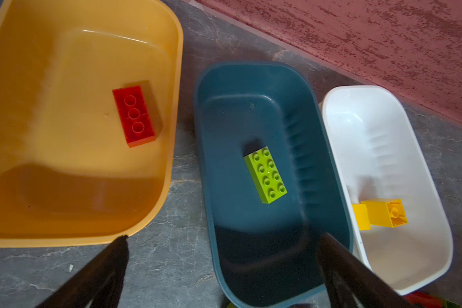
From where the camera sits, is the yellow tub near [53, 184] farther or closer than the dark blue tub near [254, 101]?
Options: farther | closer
closer
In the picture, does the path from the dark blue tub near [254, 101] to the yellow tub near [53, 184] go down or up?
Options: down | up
down
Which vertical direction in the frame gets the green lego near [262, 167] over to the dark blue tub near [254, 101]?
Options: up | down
up
